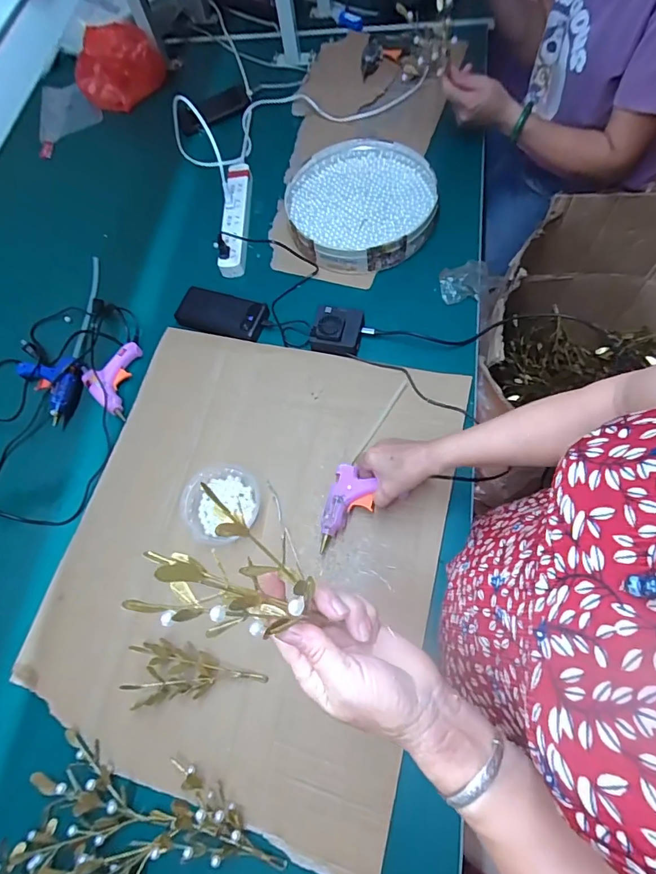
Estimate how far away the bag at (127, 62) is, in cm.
114.1
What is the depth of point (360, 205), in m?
0.800
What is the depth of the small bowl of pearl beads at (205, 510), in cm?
63.1
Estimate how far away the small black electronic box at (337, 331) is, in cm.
72.3
